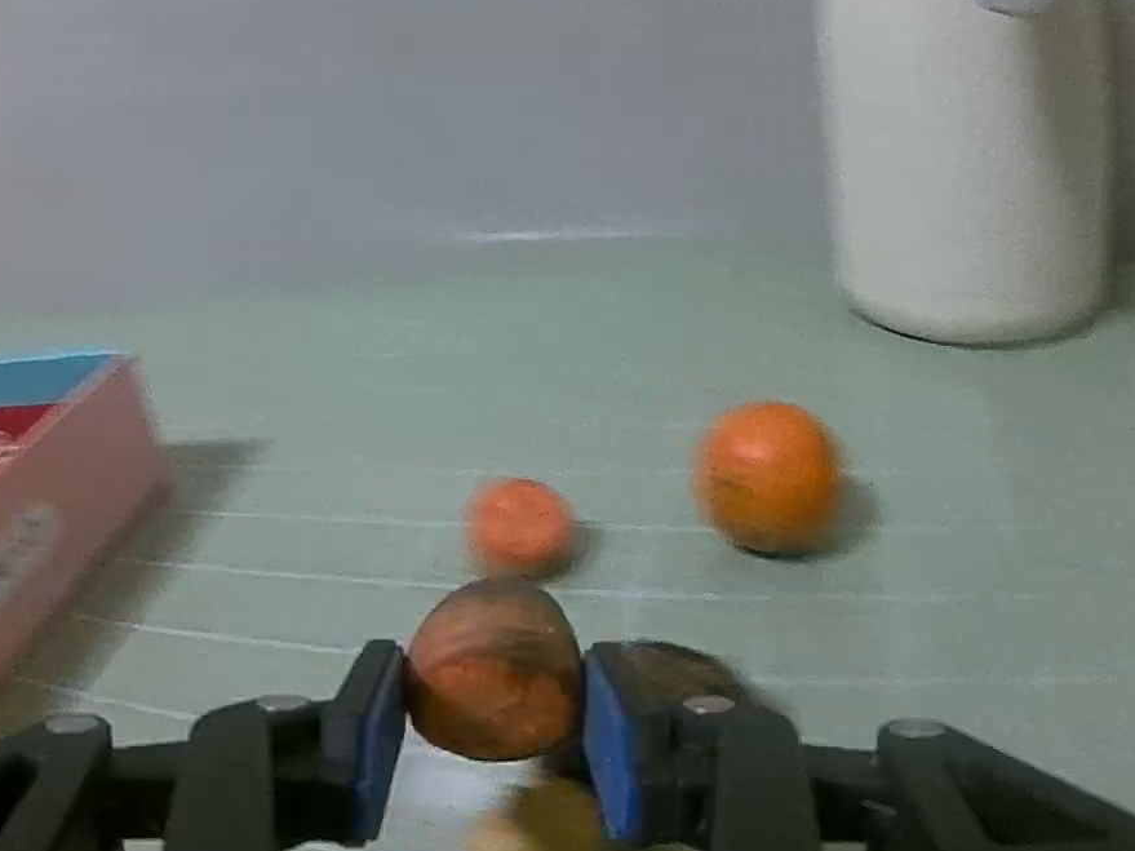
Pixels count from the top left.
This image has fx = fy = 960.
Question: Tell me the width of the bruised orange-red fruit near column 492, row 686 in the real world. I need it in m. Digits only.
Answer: 0.02

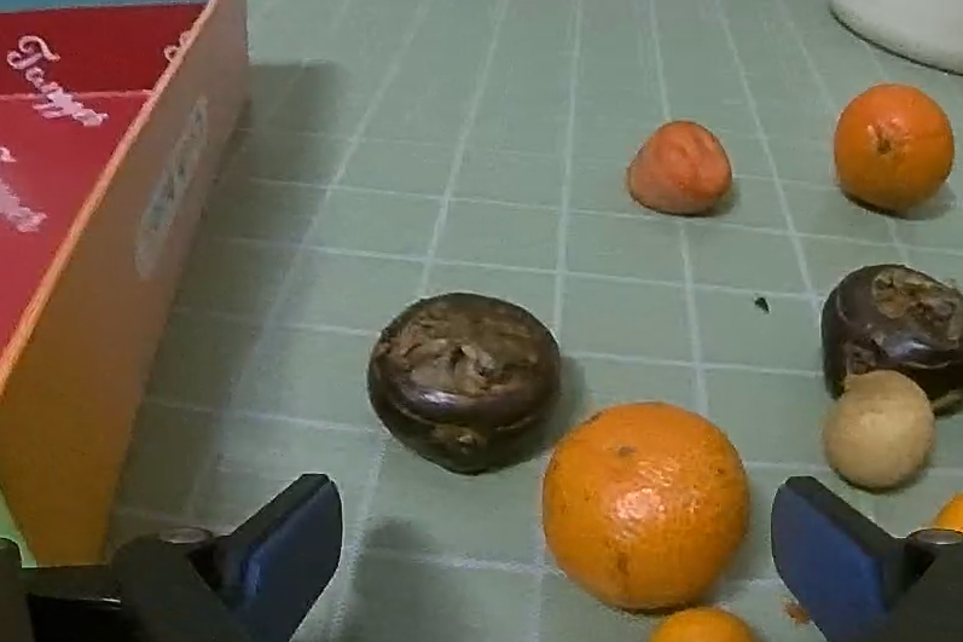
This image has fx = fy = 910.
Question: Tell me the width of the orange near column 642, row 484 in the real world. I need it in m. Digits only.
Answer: 0.04

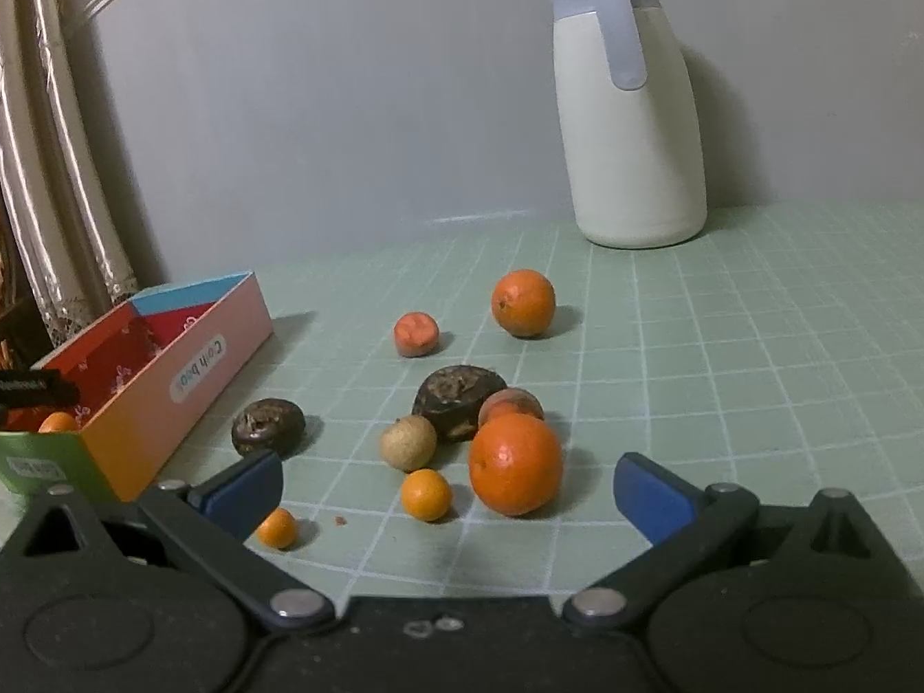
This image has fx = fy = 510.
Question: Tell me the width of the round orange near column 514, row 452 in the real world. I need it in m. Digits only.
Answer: 0.04

